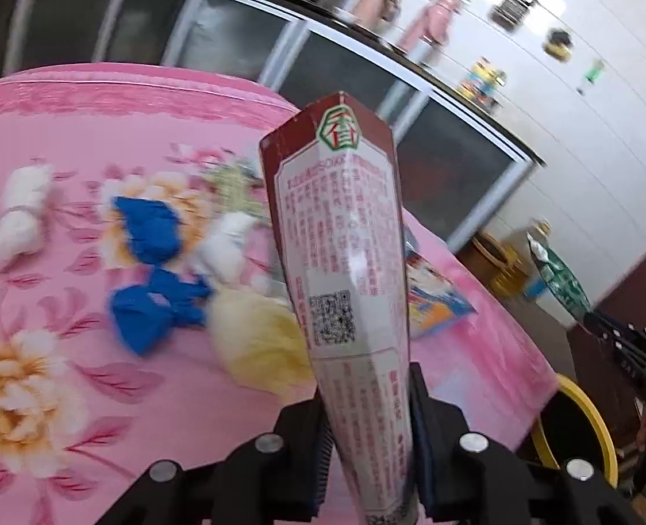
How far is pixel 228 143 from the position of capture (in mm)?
470

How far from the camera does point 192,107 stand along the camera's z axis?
0.500 m

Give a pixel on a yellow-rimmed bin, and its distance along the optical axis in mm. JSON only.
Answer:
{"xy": [583, 428], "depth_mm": 509}

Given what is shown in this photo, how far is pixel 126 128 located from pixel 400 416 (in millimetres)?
458

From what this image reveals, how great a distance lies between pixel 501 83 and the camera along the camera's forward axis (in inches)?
60.78

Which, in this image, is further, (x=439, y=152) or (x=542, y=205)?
(x=542, y=205)

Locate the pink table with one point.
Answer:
(54, 141)

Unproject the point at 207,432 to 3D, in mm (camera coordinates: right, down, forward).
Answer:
(-72, 99, 186)

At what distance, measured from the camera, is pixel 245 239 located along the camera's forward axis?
0.338 meters

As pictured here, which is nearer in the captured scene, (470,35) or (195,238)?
(195,238)

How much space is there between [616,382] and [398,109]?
1.750 metres

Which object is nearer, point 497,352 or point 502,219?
point 497,352

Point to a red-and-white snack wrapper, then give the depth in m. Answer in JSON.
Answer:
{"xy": [347, 290], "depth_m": 0.071}

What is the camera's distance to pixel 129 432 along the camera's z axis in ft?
0.531

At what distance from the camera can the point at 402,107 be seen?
1.300 m

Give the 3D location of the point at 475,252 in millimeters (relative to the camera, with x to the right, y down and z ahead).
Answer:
(695, -52, 1525)

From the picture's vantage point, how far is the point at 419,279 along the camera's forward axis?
359 millimetres

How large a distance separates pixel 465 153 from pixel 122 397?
56.47 inches

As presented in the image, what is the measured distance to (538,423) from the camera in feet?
1.343

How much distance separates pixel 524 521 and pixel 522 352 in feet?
1.491
